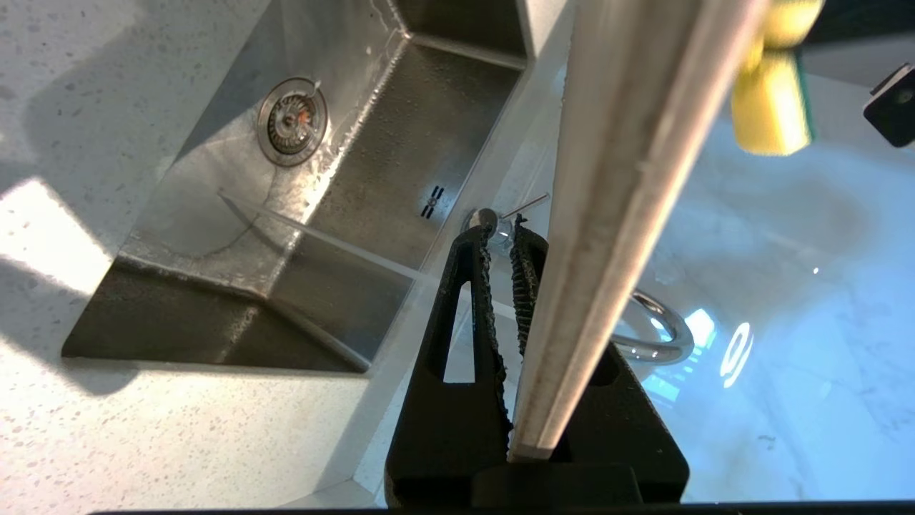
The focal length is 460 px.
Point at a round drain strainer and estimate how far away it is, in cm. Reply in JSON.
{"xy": [294, 109], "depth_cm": 56.7}
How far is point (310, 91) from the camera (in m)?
0.58
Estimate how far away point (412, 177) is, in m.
0.64
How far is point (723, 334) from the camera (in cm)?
61.0
